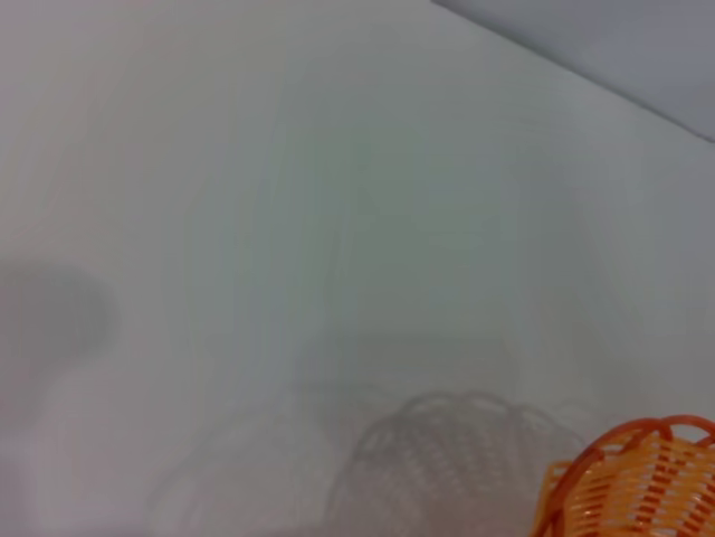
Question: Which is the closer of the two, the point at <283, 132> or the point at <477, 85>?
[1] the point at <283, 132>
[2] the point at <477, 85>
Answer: [1]

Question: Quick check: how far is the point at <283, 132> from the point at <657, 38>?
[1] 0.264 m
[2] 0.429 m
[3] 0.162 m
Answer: [1]

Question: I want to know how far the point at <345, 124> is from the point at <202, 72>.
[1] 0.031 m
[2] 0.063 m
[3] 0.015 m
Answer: [2]

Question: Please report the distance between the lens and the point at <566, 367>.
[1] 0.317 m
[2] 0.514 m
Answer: [1]

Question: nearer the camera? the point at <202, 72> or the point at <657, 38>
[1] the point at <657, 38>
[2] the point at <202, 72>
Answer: [2]

